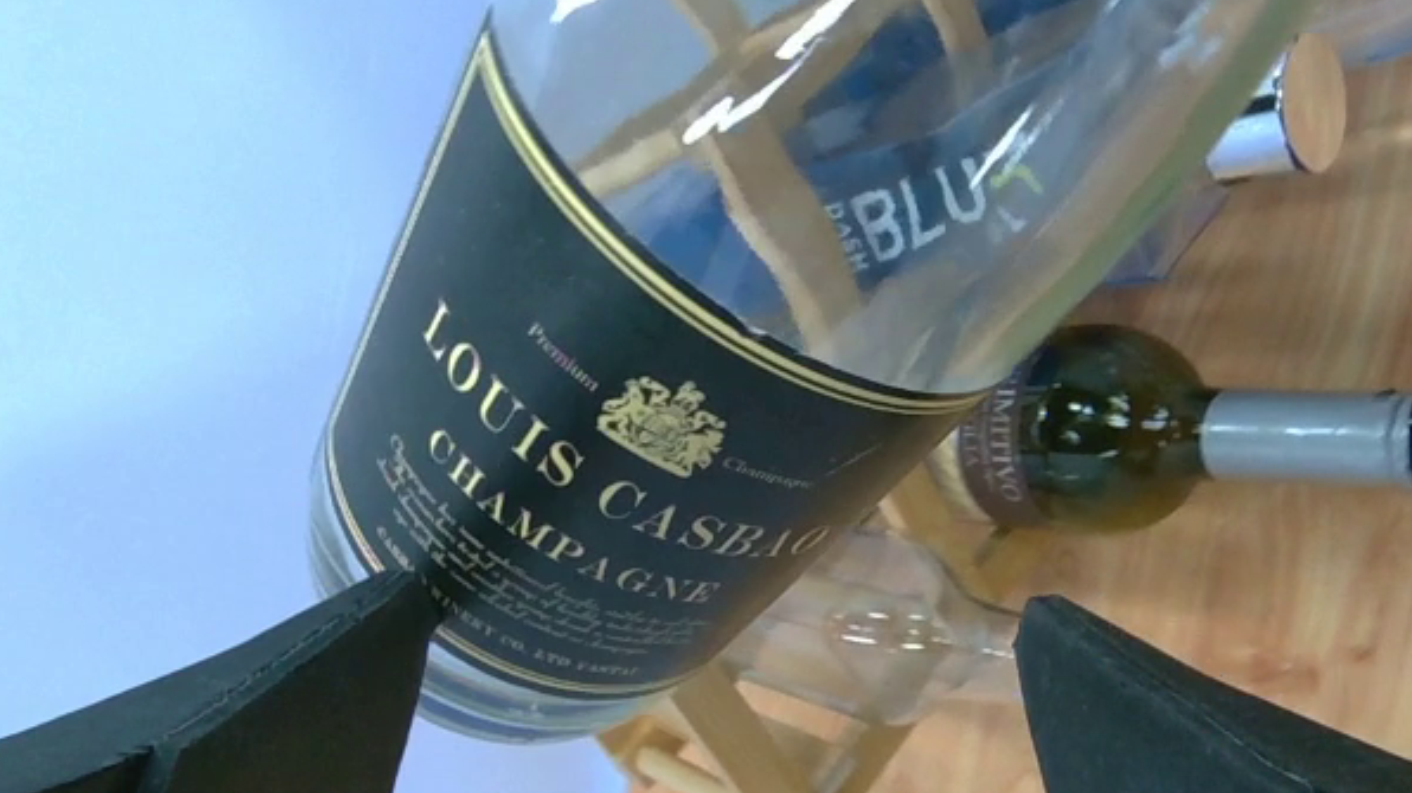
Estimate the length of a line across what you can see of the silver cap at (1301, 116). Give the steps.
Real size ~ 3.4 cm
Edge pixels: (1257, 176), (1341, 64)
Size in the image = sqrt((1341 - 1257)**2 + (176 - 64)**2) = 140 px
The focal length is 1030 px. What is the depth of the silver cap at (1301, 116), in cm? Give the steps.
Distance = focal length * real size / size in the image = 1030 * 3.4 / 140 = 25.0 cm
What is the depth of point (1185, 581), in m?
0.411
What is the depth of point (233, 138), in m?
0.549
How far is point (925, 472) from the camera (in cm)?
36.1
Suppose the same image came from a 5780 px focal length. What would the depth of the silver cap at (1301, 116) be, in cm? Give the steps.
Distance = focal length * real size / size in the image = 5780 * 3.4 / 140 = 140.4 cm
